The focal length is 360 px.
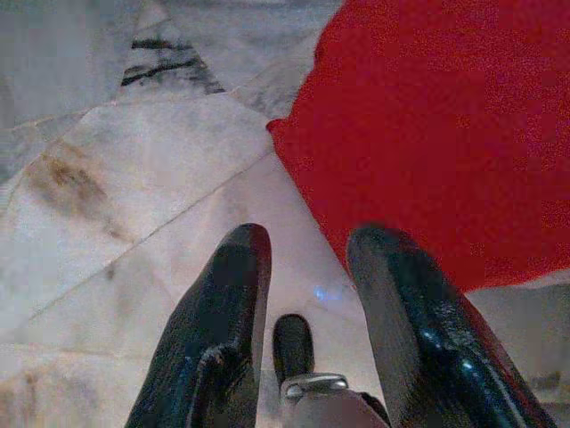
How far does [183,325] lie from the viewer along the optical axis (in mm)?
62

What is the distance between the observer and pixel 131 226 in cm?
65.5

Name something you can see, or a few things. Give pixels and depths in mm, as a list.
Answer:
- marble floor (134,206): 662 mm

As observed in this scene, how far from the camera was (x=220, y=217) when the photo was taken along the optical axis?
0.658 meters

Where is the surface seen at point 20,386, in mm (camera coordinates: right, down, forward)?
(-455, 293, 608)

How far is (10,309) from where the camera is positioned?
628 millimetres

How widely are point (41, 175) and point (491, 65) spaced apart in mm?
734

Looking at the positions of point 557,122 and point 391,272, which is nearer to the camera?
point 391,272

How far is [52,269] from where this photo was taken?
0.641m

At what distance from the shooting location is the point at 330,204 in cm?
49.4

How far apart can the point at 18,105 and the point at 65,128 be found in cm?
10.5

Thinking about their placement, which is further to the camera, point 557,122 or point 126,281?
point 126,281

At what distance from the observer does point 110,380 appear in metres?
0.609

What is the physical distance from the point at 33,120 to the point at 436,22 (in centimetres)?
72.7

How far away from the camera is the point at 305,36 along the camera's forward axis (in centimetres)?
69.9

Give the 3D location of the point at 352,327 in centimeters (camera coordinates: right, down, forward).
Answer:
(11.2, 20.0, 63.2)

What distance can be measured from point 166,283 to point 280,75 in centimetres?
44.0

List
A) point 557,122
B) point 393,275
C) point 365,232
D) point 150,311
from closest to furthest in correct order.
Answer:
1. point 393,275
2. point 365,232
3. point 557,122
4. point 150,311
